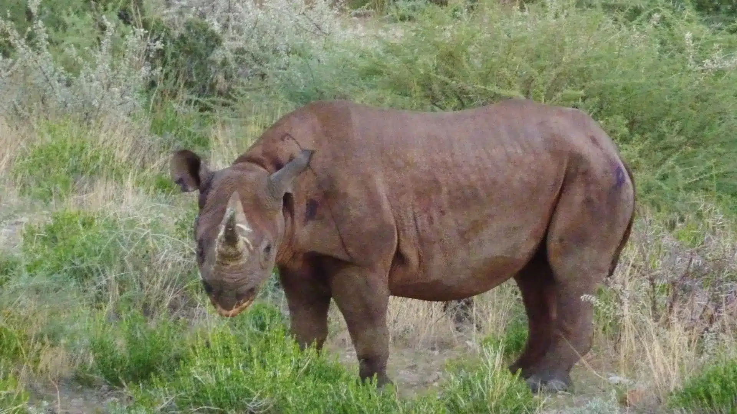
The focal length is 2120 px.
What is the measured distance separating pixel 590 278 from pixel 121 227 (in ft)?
17.3

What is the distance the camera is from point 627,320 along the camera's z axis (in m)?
13.2

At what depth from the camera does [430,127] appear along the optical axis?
11.9 meters

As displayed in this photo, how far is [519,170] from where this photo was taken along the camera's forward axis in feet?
39.4

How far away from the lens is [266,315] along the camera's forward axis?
14.1 metres

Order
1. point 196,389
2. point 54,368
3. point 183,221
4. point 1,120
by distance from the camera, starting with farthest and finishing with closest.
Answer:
1. point 1,120
2. point 183,221
3. point 54,368
4. point 196,389

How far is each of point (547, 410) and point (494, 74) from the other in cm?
655

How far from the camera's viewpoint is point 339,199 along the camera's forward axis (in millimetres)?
11062

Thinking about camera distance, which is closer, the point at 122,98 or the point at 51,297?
the point at 51,297

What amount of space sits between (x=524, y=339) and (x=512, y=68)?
4.21 m

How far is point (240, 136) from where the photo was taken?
68.7 ft

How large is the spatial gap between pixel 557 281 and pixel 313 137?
1.86m

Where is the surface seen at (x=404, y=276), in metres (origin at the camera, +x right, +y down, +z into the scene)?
(0.20, 0.39, 11.80)

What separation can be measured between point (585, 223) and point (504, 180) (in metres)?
0.53

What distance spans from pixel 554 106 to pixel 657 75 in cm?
633

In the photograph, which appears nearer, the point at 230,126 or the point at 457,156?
the point at 457,156

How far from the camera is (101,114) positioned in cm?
2195

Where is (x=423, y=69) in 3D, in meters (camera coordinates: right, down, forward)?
(0.46, -1.15, 17.83)

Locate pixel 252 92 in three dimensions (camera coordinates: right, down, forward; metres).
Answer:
(-1.27, -1.25, 23.14)

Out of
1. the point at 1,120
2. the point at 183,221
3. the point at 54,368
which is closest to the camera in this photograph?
the point at 54,368

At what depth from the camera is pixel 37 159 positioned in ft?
64.6

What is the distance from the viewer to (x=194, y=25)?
85.4 feet

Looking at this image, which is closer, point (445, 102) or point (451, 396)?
point (451, 396)
